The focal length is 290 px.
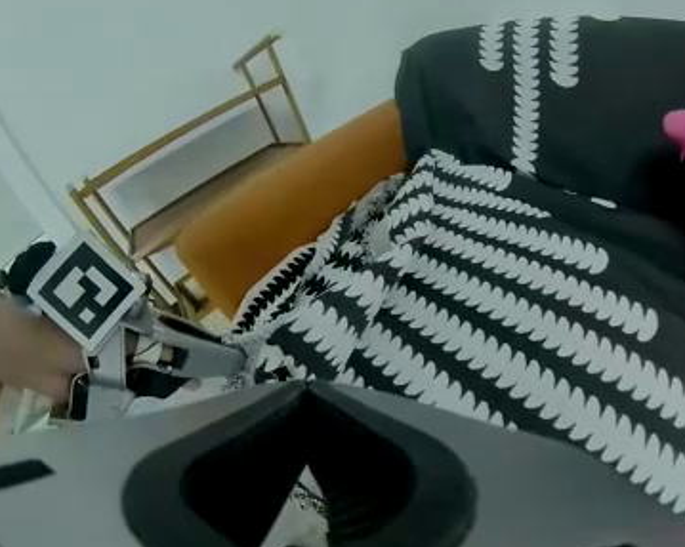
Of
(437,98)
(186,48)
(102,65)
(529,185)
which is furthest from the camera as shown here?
(186,48)

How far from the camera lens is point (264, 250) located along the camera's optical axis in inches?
20.09

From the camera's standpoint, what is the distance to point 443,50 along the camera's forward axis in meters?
0.469

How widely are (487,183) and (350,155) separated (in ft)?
0.894

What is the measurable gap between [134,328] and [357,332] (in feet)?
0.678

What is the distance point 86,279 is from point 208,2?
1.248 meters

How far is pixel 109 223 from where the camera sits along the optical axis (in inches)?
33.04

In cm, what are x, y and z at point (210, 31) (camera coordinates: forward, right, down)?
(81.3, -48.9, -92.5)

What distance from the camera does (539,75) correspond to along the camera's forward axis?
14.77 inches

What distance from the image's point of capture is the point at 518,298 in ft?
0.815

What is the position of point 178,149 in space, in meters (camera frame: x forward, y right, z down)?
(0.911, -0.608, -0.458)

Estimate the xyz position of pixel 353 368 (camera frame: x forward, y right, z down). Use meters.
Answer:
(0.281, 0.012, 0.094)

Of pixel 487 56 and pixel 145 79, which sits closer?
pixel 487 56

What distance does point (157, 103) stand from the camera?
2.672ft

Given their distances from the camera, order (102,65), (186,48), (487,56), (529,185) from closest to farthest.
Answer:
(529,185), (487,56), (102,65), (186,48)

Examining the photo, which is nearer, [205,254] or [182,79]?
[205,254]

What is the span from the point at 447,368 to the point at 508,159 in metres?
0.398

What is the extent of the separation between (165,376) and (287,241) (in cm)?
34.2

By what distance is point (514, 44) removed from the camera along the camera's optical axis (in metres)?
0.377

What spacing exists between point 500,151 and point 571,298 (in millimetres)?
340

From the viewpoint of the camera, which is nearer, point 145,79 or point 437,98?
point 437,98

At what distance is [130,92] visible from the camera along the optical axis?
0.744m

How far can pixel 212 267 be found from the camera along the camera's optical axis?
1.571 feet
